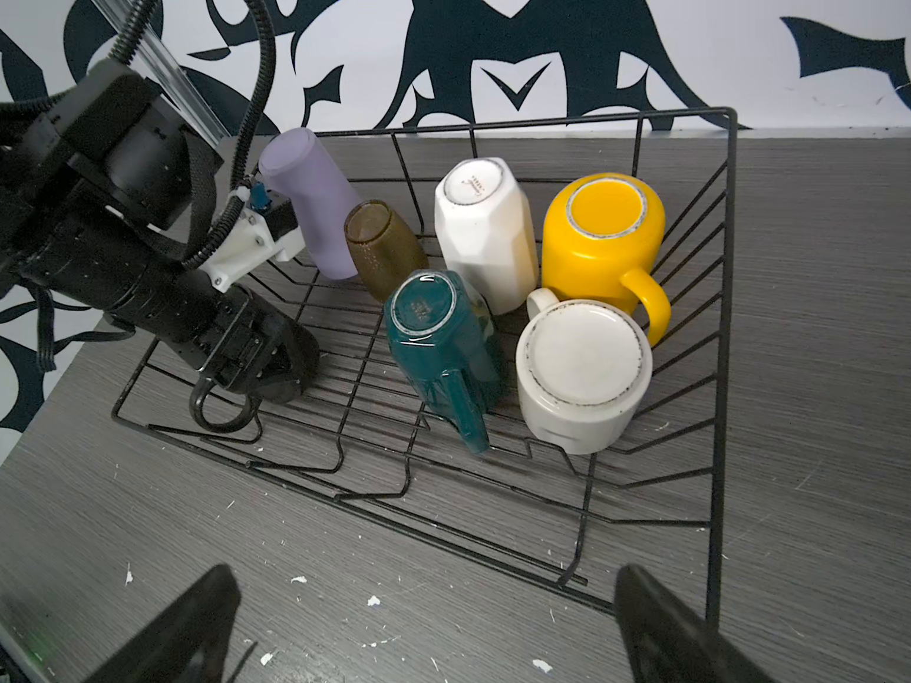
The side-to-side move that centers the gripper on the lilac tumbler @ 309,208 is 11.1 cm to the left.
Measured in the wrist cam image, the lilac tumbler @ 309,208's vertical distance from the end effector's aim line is 3.5 cm up.
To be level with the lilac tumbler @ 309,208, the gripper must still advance 34.7 cm.
